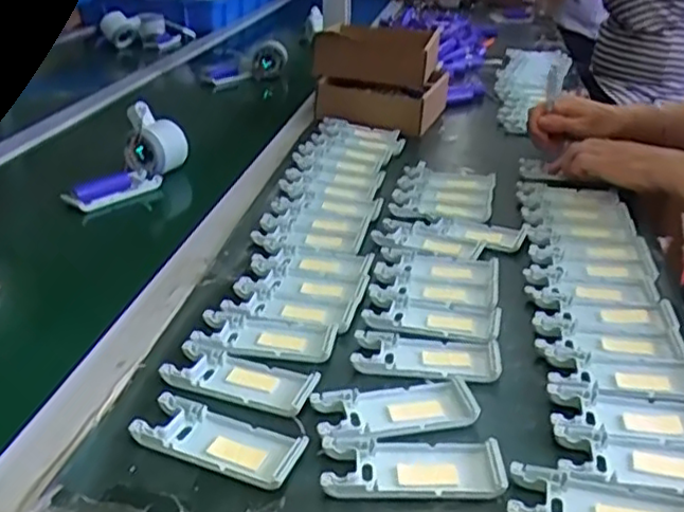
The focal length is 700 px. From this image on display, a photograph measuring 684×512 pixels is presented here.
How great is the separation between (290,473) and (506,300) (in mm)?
250

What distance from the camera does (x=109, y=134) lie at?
1462 mm

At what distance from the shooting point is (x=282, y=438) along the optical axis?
43.2cm

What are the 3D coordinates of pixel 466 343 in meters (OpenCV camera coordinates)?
(0.094, 0.066, 0.527)

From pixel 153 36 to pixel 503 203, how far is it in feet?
3.535

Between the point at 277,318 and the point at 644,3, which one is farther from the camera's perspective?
the point at 644,3

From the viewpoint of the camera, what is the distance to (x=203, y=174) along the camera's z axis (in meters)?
1.355

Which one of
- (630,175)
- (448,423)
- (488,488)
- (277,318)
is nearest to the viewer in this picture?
(488,488)

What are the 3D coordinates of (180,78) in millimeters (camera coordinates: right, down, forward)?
(-402, -441, 1736)

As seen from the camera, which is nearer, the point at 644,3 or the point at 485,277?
the point at 485,277

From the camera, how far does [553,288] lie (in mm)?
590

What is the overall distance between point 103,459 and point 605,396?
1.056 feet

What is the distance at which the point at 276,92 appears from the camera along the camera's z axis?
1.310 m

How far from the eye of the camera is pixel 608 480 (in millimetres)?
401

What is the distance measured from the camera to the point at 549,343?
527mm

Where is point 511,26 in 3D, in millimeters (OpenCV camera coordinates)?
(416, -561, 1707)

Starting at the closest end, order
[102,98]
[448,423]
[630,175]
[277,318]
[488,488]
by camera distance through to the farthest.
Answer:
1. [488,488]
2. [448,423]
3. [277,318]
4. [630,175]
5. [102,98]

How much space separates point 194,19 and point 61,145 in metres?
0.450

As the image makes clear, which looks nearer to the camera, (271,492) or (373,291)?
(271,492)

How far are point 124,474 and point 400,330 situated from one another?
0.227 meters

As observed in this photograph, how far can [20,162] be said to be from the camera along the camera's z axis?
1.478 meters

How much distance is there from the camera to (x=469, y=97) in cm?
109.2

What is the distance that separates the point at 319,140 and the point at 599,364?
0.498 m
